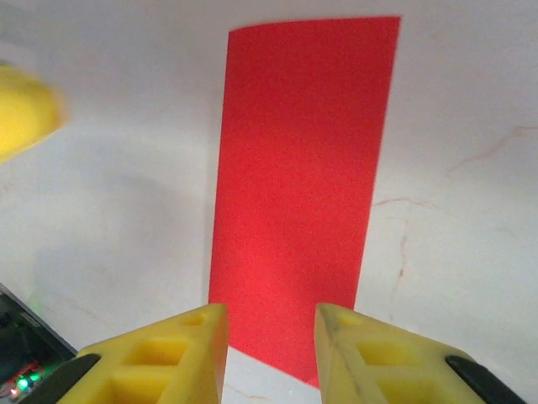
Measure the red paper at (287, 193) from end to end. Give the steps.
Physical size ≈ 19.9 cm
Endpoints: (261, 360), (315, 21)
Size in the image = √((315 - 261)² + (360 - 21)²) = 343 px
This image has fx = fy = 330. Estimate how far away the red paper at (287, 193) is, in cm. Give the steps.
Distance from the camera = focal length × physical size / size in the image = 330 × 19.9 / 343 = 19.1 cm
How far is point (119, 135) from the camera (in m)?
0.276
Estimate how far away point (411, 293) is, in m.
0.155
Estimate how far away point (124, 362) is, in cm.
6.3
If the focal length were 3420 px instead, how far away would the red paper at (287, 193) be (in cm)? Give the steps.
Distance from the camera = focal length × physical size / size in the image = 3420 × 19.9 / 343 = 198.4 cm
